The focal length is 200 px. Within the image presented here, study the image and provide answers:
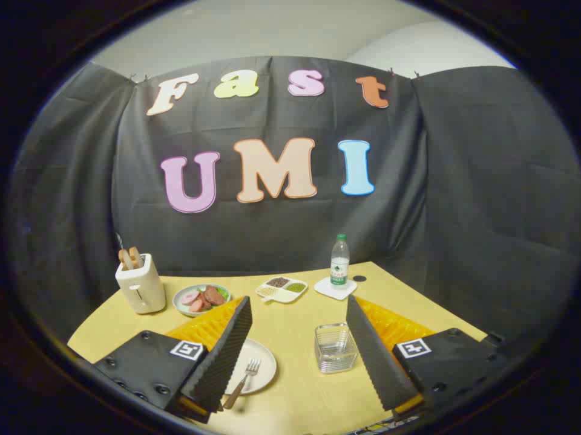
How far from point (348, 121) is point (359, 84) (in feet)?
1.023

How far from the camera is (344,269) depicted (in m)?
0.646

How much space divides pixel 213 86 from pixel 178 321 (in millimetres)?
1138

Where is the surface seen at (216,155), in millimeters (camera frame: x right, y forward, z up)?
(-320, 782, 309)

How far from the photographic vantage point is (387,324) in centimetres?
8.8

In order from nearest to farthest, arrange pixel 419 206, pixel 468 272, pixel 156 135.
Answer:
pixel 468 272 < pixel 156 135 < pixel 419 206

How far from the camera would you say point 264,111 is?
0.767 meters

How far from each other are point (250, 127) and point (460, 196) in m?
1.011

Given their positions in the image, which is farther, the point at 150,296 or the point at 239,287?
the point at 239,287

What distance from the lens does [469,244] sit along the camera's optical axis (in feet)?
2.006

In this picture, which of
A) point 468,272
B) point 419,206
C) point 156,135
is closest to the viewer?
point 468,272

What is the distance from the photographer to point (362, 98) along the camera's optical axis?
0.791 metres

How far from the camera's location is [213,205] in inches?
32.07

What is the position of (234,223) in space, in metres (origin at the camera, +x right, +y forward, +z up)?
(-0.243, 0.835, -0.027)

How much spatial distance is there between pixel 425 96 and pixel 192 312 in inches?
60.26

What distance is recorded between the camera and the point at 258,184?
32.29 inches

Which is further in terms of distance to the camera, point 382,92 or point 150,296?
point 382,92

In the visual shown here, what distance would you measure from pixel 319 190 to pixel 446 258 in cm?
75.1

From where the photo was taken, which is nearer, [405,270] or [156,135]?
[156,135]

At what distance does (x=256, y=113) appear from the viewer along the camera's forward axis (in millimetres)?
766

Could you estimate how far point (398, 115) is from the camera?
0.812 m

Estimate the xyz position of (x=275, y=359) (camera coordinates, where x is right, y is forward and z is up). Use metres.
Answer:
(-0.039, 0.329, -0.360)

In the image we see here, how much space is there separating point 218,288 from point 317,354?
0.480 meters
